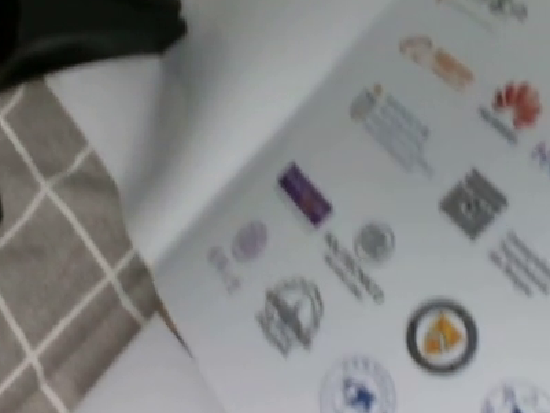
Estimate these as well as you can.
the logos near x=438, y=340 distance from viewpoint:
20.6 centimeters.
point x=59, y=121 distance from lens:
31.8 centimeters.
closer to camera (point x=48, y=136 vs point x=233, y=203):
Point x=233, y=203.
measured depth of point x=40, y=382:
27.8 centimeters.
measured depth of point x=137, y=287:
27.4 centimeters.
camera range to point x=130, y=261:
28.0 centimeters.
